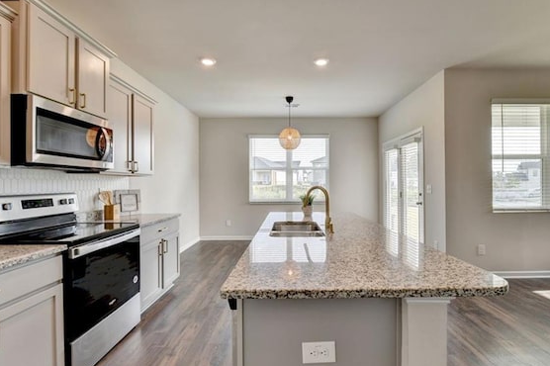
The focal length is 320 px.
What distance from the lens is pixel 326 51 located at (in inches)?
130

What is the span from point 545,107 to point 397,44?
2317 mm

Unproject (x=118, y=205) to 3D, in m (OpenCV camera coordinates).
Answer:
(-1.64, 0.23, 3.42)

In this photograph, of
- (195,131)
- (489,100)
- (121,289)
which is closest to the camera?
(121,289)

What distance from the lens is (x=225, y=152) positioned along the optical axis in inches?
264

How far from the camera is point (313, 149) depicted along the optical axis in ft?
22.1

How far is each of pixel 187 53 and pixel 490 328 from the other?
12.2 feet

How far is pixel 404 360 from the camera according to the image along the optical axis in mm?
1117

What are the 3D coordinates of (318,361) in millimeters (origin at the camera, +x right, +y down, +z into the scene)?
(155, 639, 1165)

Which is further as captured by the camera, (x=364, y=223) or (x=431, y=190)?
(x=431, y=190)

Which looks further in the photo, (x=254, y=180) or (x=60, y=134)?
(x=254, y=180)

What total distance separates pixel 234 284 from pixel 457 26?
115 inches

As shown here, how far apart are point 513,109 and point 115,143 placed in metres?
4.53

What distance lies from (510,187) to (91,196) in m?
4.70

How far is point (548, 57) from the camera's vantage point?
11.5 ft

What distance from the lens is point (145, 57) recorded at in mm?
3477

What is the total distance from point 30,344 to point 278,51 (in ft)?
9.79

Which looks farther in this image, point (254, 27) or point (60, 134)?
point (254, 27)

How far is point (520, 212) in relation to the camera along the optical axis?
3.85m

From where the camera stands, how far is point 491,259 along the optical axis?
388 cm

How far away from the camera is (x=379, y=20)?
8.62 ft

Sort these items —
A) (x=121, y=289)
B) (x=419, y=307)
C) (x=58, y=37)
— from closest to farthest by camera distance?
(x=419, y=307) → (x=58, y=37) → (x=121, y=289)

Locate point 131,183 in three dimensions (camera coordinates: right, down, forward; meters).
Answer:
(-1.72, 0.00, 3.90)
